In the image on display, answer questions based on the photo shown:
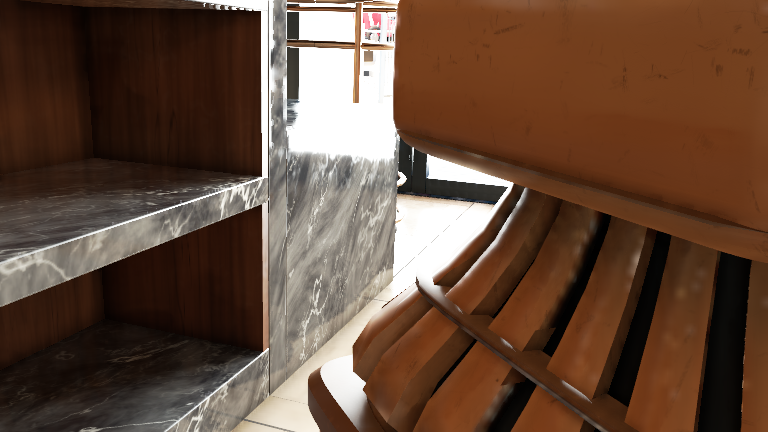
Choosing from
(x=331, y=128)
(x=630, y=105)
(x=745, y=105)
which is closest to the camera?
(x=745, y=105)

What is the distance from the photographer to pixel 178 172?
1146mm

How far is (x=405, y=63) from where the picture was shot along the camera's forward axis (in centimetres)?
49.1

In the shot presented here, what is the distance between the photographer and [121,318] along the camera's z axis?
4.326 ft

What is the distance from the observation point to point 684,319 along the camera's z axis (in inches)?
14.01

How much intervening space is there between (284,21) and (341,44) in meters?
0.75

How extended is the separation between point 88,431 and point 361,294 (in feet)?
2.68

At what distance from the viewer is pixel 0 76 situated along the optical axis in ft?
3.44

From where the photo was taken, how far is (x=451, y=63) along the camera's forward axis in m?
0.43

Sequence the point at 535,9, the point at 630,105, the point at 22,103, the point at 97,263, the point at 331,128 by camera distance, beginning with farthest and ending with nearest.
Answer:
1. the point at 331,128
2. the point at 22,103
3. the point at 97,263
4. the point at 535,9
5. the point at 630,105

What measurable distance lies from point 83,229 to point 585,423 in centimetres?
63.3

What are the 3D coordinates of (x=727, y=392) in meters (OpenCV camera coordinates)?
(0.178, 0.091, 0.342)

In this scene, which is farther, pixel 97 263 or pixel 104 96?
pixel 104 96

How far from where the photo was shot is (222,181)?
1087mm

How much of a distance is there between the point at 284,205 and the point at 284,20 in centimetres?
32.8

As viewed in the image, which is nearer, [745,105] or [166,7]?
[745,105]

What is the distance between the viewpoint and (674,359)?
351 millimetres

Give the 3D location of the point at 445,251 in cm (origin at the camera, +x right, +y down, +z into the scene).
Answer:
(20.6, 11.9, 221.3)

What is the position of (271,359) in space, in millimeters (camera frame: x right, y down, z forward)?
(-212, 271, 1248)

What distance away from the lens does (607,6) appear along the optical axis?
12.01 inches

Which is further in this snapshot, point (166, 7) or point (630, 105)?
point (166, 7)

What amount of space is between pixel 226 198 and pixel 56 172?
1.021 ft

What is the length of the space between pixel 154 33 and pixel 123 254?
48.9 cm
